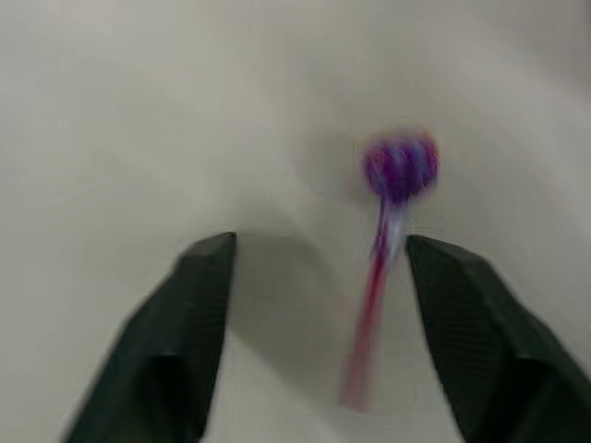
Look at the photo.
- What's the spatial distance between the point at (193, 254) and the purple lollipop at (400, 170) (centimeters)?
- 6.3 centimeters
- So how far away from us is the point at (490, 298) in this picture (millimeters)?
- 67 millimeters
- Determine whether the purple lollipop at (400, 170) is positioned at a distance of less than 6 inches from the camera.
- yes
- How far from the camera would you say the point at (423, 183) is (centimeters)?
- 10.9 centimeters
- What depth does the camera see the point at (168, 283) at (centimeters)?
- 7.4 centimeters
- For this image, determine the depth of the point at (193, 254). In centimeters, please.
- 8.2 centimeters
